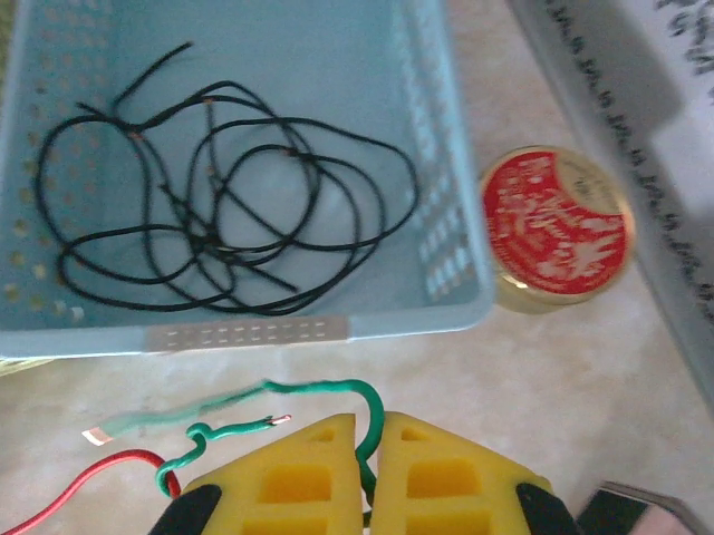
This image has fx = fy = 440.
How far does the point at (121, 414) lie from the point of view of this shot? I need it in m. 0.236 m
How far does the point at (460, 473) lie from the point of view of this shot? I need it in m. 0.069 m
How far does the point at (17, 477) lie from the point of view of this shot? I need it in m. 0.222 m
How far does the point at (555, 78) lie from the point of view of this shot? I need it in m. 0.349 m
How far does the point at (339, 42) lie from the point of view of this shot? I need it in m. 0.316 m
